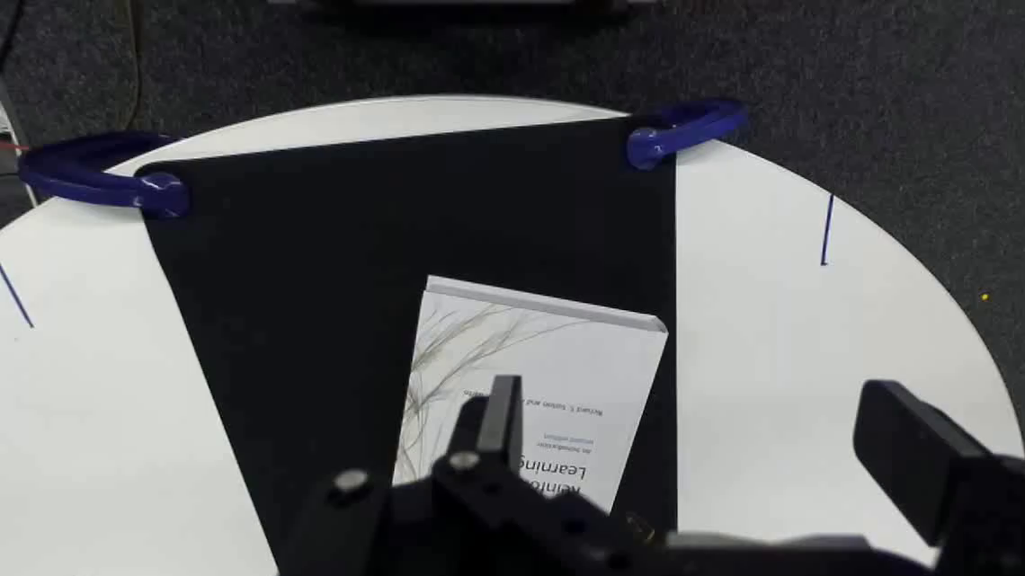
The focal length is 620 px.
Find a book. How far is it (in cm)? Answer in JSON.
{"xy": [581, 349], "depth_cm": 46.0}
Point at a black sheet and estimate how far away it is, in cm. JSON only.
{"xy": [309, 243], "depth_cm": 44.2}
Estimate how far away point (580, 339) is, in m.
0.456
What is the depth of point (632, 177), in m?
0.450
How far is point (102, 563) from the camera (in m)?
0.534
